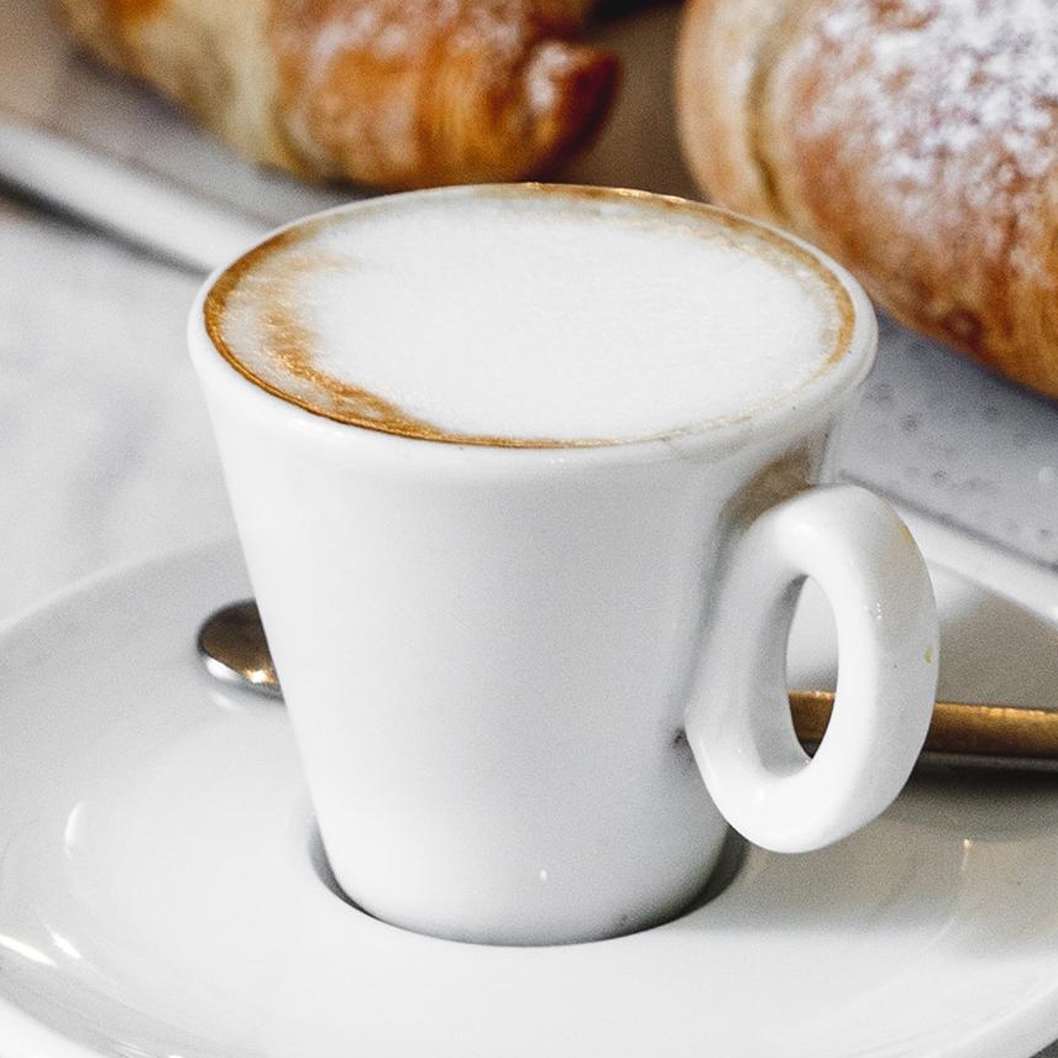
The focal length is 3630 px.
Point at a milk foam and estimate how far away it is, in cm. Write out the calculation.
Location: (529, 317)
Edges: (209, 312), (850, 321)
Span in pixels = √((850 - 209)² + (321 - 312)²) = 641 px
Real span ≈ 5.9 cm
Distance from the camera = focal length × real span / span in pixels = 3630 × 5.9 / 641 = 33.4 cm
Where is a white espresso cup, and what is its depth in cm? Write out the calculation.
Location: (559, 548)
Edges: (412, 194), (698, 895)
Span in pixels = √((698 - 412)² + (895 - 194)²) = 757 px
Real span ≈ 6.8 cm
Distance from the camera = focal length × real span / span in pixels = 3630 × 6.8 / 757 = 32.6 cm
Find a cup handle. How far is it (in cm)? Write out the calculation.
Location: (863, 690)
Edges: (779, 846), (850, 490)
Span in pixels = √((850 - 779)² + (846 - 490)²) = 363 px
Real span ≈ 3.2 cm
Distance from the camera = focal length × real span / span in pixels = 3630 × 3.2 / 363 = 32.0 cm
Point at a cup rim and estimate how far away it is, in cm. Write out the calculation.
Location: (543, 448)
Edges: (189, 334), (870, 341)
Span in pixels = √((870 - 189)² + (341 - 334)²) = 681 px
Real span ≈ 6.0 cm
Distance from the camera = focal length × real span / span in pixels = 3630 × 6.0 / 681 = 32.0 cm
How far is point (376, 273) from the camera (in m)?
0.342
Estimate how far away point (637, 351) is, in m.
0.328
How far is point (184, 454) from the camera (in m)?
0.466
